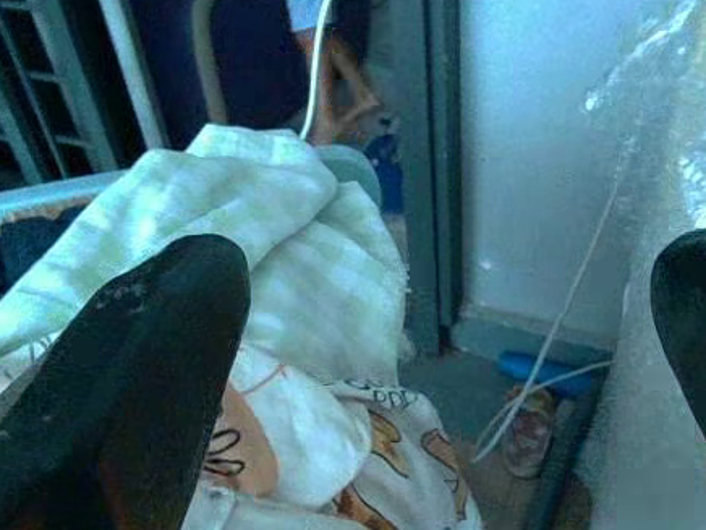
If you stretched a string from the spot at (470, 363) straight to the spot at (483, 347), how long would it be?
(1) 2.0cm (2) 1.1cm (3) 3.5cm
3
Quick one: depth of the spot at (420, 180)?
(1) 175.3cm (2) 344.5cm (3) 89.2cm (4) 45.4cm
3
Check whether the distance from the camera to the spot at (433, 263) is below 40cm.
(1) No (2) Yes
1
